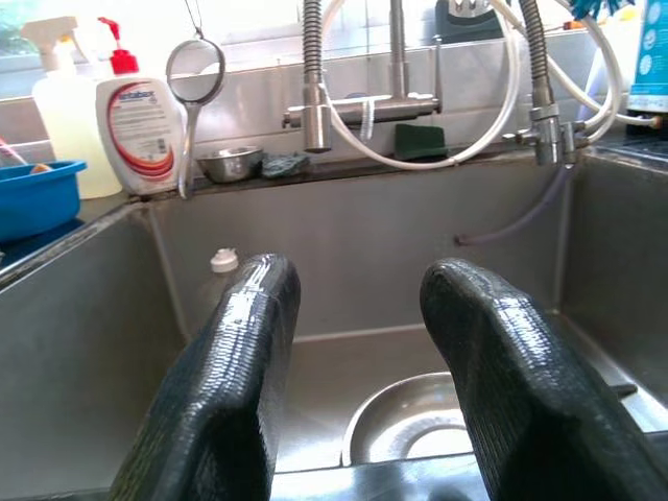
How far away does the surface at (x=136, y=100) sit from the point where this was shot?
Roughly 0.471 metres.
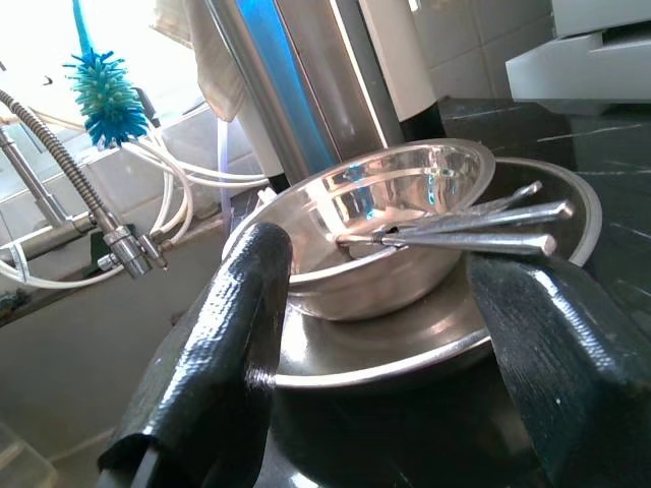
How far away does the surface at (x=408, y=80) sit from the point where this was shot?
Roughly 0.409 metres.
